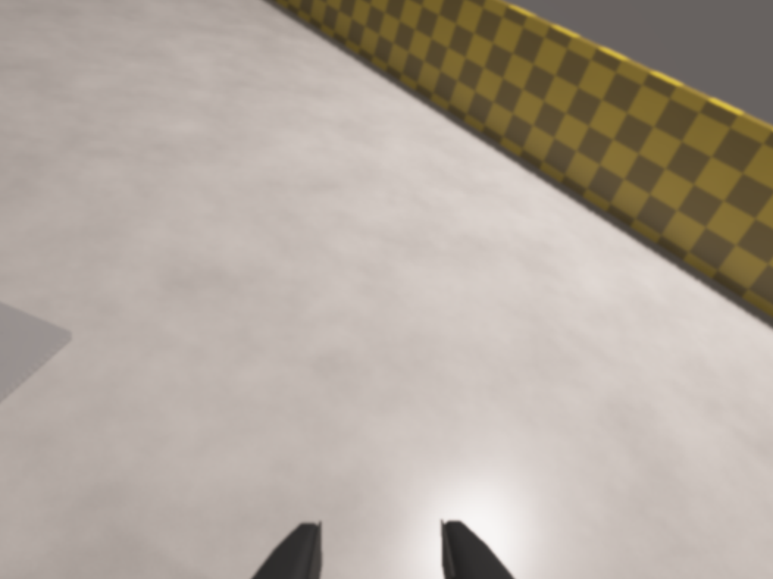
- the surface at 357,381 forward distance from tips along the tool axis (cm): 19.6
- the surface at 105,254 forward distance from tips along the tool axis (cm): 23.4
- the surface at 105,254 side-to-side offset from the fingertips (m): left 0.186
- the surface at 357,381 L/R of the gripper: left
